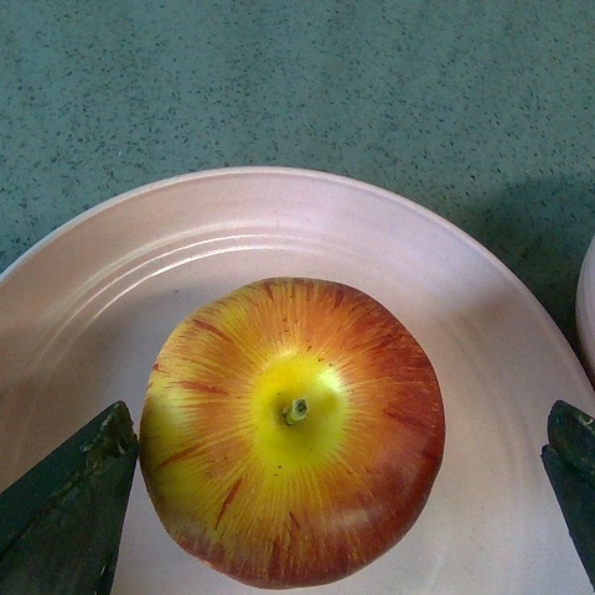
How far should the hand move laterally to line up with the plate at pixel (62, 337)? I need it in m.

0.081 meters left.

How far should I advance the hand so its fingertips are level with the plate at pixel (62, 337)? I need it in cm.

5.4 centimeters in the pointing direction.

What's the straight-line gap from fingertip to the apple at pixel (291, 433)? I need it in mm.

I'd put it at 10 millimeters.

